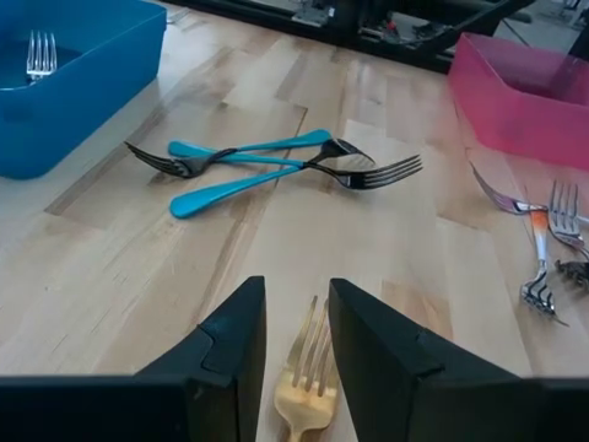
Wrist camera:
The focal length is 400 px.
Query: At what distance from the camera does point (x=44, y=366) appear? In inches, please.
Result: 6.6 inches.
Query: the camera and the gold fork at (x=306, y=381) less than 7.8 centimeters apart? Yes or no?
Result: No
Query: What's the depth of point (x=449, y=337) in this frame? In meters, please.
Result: That's 0.238 meters.
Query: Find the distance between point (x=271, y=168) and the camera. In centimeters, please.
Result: 33.8 centimeters, roughly.
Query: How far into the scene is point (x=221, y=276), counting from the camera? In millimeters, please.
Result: Roughly 233 millimeters.
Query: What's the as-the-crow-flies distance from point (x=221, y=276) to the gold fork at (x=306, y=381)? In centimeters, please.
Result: Straight line: 7.7 centimeters.
